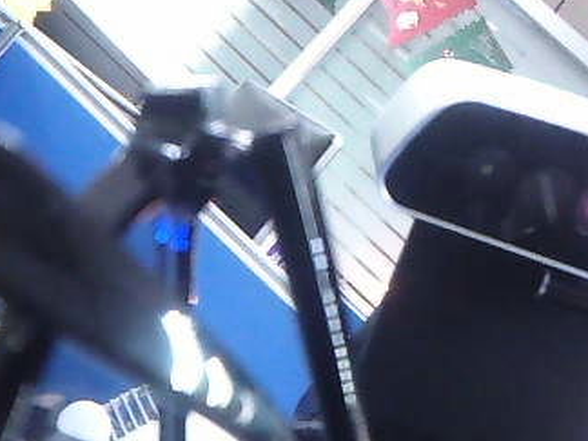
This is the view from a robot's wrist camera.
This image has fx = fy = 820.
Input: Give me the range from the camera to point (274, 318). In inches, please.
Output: 31.0
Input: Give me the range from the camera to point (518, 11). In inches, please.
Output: 81.1
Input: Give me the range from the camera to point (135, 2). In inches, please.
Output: 80.8
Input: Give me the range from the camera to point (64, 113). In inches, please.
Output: 33.1
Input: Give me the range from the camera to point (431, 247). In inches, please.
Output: 6.2
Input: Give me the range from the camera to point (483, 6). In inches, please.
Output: 81.6
